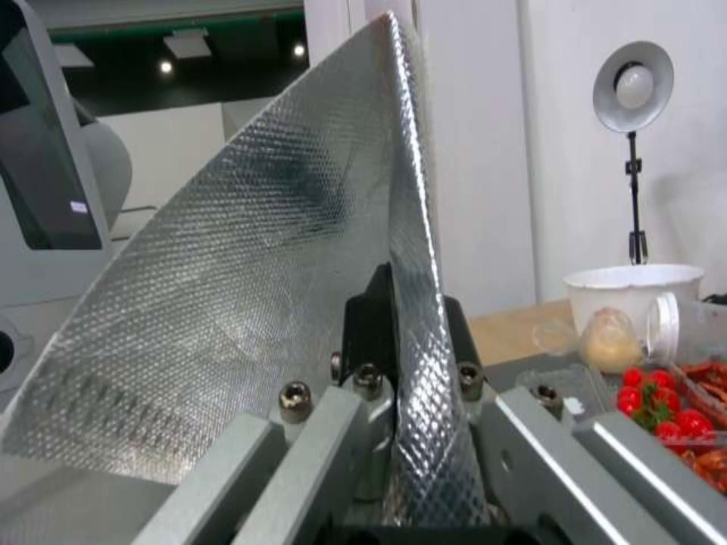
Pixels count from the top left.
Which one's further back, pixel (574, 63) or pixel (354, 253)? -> Pixel (574, 63).
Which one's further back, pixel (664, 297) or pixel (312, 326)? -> Pixel (664, 297).
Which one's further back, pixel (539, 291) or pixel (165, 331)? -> Pixel (539, 291).
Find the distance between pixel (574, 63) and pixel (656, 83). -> ~55.8 cm.
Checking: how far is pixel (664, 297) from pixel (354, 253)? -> ~57.8 cm.
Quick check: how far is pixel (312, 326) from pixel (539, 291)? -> ~146.1 cm.
